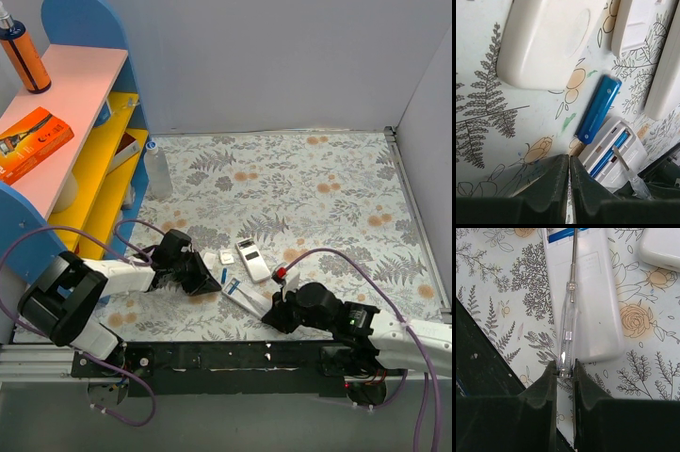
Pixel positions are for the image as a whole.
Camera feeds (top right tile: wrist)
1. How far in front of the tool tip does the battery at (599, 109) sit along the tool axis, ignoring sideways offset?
~0.012 meters
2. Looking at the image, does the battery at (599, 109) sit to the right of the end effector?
yep
